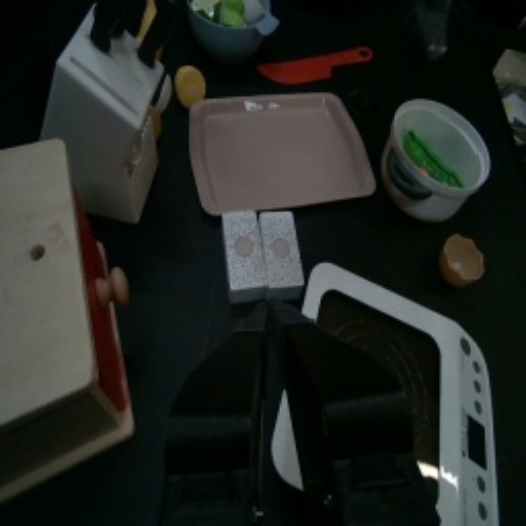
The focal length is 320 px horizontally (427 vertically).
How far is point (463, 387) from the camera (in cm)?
29.5
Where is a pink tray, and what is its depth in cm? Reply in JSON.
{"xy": [266, 153], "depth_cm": 45.8}
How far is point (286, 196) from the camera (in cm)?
42.6
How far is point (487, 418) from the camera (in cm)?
29.3
